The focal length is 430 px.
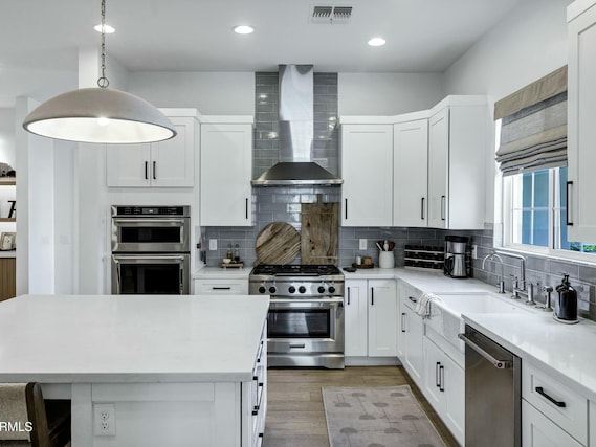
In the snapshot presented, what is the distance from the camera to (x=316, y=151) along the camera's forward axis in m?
4.62

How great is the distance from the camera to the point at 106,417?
1494 mm

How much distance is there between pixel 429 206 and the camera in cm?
393

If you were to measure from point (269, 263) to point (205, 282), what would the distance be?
2.69 ft

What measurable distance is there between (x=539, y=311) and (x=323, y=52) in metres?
2.84

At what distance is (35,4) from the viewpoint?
307cm

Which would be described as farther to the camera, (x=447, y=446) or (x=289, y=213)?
(x=289, y=213)

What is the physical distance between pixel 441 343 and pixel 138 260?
272 centimetres

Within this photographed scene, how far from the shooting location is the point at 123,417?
150cm

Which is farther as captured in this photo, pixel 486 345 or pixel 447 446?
pixel 447 446

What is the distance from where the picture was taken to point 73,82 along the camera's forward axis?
505cm

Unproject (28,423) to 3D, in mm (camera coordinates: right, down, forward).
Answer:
(-828, 615, 1326)

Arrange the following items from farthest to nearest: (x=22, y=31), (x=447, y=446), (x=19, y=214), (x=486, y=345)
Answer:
(x=19, y=214)
(x=22, y=31)
(x=447, y=446)
(x=486, y=345)

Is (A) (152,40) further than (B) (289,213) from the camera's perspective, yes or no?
No

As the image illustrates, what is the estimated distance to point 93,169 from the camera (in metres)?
3.89

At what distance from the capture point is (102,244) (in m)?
3.92

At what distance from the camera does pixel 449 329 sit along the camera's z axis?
105 inches

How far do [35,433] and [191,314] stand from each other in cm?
100

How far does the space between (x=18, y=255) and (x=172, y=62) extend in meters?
3.35

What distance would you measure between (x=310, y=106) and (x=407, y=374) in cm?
273

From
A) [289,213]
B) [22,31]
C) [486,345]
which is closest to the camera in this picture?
[486,345]

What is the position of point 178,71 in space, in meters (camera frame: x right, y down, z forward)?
(-1.26, -1.60, 4.56)

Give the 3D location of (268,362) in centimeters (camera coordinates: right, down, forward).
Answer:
(-27, 129, 402)
